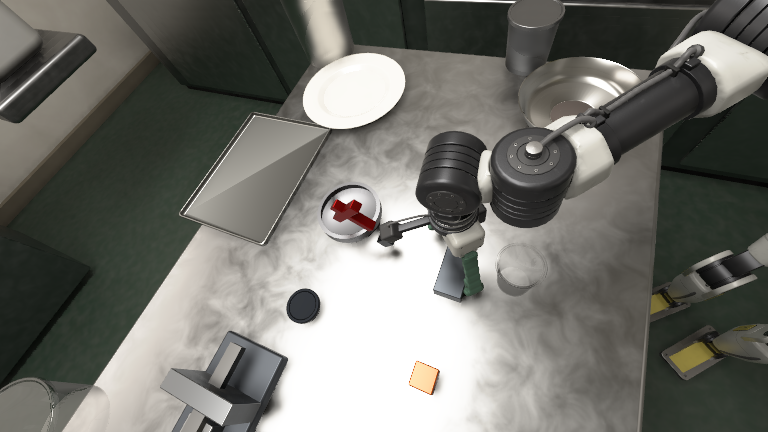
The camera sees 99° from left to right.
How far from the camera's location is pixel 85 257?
6.639 ft

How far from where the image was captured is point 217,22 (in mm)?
1821

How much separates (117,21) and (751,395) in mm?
4321

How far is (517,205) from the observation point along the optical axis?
0.33 meters

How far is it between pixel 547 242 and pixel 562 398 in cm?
25.1

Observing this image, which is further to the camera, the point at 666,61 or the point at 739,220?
the point at 739,220

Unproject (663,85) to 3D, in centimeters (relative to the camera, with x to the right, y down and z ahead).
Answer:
(26.7, -12.5, 31.4)

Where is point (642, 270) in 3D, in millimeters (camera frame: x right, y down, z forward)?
(430, 91, 549)

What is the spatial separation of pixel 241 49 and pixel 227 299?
1.79 m

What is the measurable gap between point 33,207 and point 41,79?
1.70 metres

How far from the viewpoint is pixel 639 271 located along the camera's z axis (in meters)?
0.55

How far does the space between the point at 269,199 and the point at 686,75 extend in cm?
72.2

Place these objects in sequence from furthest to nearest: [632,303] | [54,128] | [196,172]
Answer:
[54,128]
[196,172]
[632,303]

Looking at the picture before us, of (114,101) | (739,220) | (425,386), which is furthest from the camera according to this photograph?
(114,101)

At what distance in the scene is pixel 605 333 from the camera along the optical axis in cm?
51.6

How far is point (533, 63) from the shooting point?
767 mm

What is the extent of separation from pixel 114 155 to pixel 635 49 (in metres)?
3.15

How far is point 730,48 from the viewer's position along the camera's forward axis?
306mm

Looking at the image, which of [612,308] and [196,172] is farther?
[196,172]

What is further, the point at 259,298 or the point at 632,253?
the point at 259,298

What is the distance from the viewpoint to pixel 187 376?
1.667 ft

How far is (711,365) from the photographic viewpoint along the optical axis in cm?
118.2

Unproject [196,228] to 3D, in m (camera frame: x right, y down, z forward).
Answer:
(-1.117, 0.074, 1.963)
